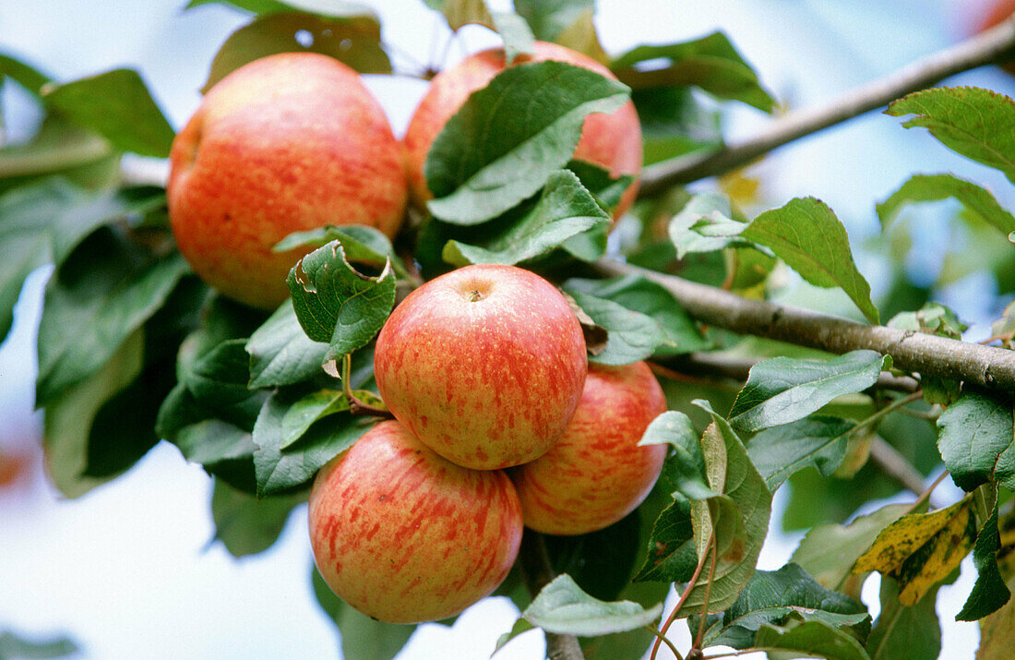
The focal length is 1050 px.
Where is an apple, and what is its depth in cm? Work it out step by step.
Location: (280, 171)
Opposite edges: (186, 258), (365, 88)
Size in the image = sqrt((365 - 186)**2 + (258 - 88)**2) = 247 px
Actual size ~ 9.1 cm
Depth = focal length * actual size / size in the image = 1050 * 9.1 / 247 = 38.7 cm
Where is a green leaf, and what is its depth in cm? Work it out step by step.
Location: (728, 517)
Opposite edges: (723, 608), (728, 424)
Size in the image = sqrt((728 - 723)**2 + (608 - 424)**2) = 184 px
Actual size ~ 5.4 cm
Depth = focal length * actual size / size in the image = 1050 * 5.4 / 184 = 30.8 cm
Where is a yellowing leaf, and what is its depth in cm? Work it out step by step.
Location: (922, 549)
Opposite edges: (853, 571), (973, 519)
Size in the image = sqrt((973 - 853)**2 + (571 - 519)**2) = 131 px
Actual size ~ 4.4 cm
Depth = focal length * actual size / size in the image = 1050 * 4.4 / 131 = 35.3 cm
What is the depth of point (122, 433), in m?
0.446
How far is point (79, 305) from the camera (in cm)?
44.6
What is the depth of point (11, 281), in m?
0.465
